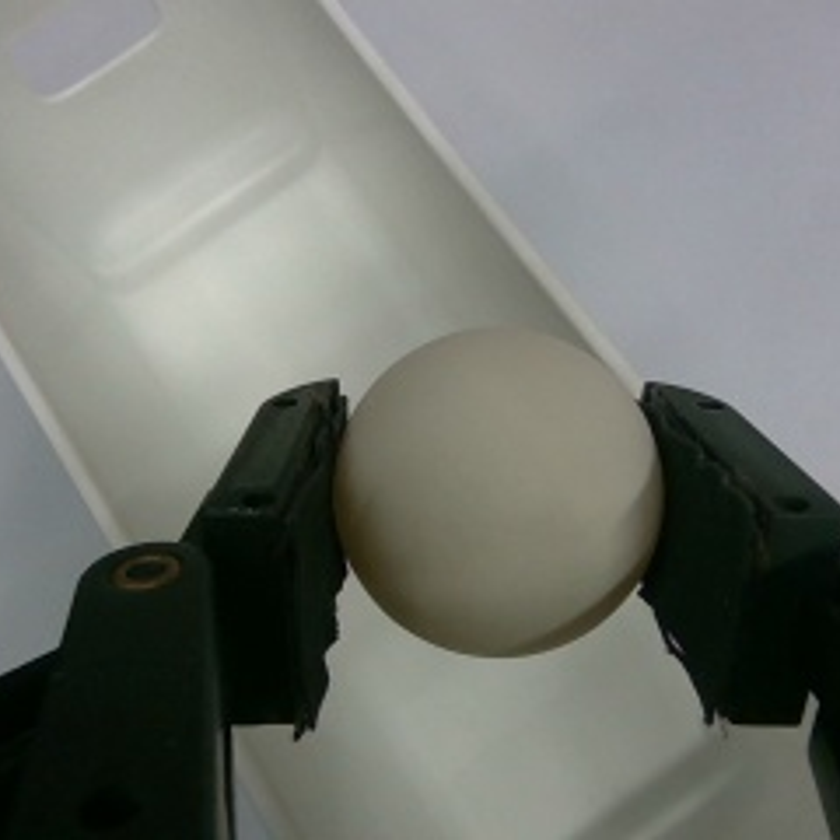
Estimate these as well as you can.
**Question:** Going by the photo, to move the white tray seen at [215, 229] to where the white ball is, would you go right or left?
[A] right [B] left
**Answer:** A

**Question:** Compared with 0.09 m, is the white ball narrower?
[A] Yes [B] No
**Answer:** A

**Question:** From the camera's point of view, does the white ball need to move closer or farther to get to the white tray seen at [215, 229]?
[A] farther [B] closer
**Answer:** A

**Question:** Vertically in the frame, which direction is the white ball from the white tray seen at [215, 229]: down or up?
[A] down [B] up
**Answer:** A

